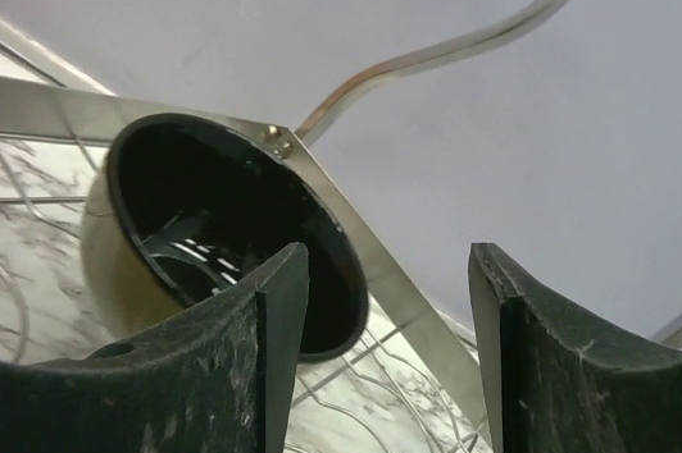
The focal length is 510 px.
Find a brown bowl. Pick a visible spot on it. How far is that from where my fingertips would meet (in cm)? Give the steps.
Where the fingertips would meet: at (389, 250), depth ≈ 14.9 cm
Brown bowl: at (192, 205), depth ≈ 21.0 cm
Forward = object depth − fingertip depth = 21.0 − 14.9 = 6.1 cm
Right of the fingertips ≈ -8.5 cm
Down from the fingertips ≈ -1.1 cm
Distance = √(forward² + right² + down²) = √(6.1² + (-8.5)² + (-1.1)²) = 10.5 cm
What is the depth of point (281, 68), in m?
0.393
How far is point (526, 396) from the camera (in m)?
0.081
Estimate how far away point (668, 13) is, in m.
0.428
